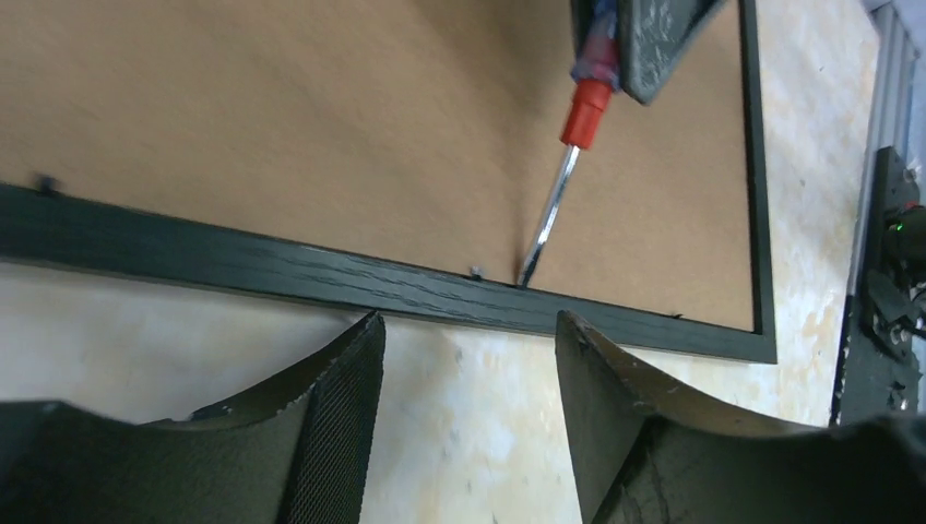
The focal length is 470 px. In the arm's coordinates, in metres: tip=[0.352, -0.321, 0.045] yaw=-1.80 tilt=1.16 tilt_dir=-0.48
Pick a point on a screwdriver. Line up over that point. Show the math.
Screwdriver: at (596, 60)
Where the gripper would land: (437, 329)
Gap right in the image: about 0.034 m
Gap up in the image: about 0.089 m
Image right, in the arm's axes = (cos(yaw), sin(yaw)) = (cos(-1.80), sin(-1.80)) = (-0.227, -0.974)
Image up, in the arm's axes = (-sin(yaw), cos(yaw)) = (0.974, -0.227)
Move = gap right * image right + gap up * image up = 0.034 * (-0.227, -0.974) + 0.089 * (0.974, -0.227) = (0.079, -0.053) m
Goal = tip + move = (0.352, -0.321) + (0.079, -0.053) = (0.431, -0.374) m
Distance to move = sqrt(0.079^2 + (-0.053)^2) = 0.095 m
Lined up already (within 0.02 m)? 0.095 >= 0.02, so no
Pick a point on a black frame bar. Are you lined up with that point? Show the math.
Black frame bar: at (62, 231)
Where the gripper would land: (437, 329)
Gap right in the image: about -0.107 m
Gap up in the image: about 0.018 m
Image right, in the arm's axes = (cos(yaw), sin(yaw)) = (cos(-1.80), sin(-1.80)) = (-0.227, -0.974)
Image up, in the arm's axes = (-sin(yaw), cos(yaw)) = (0.974, -0.227)
Move = gap right * image right + gap up * image up = -0.107 * (-0.227, -0.974) + 0.018 * (0.974, -0.227) = (0.042, 0.100) m
Goal = tip + move = (0.352, -0.321) + (0.042, 0.100) = (0.394, -0.221) m
Distance to move = sqrt(0.042^2 + 0.100^2) = 0.108 m
Lined up (within 0.02 m)? 0.108 >= 0.02, so no
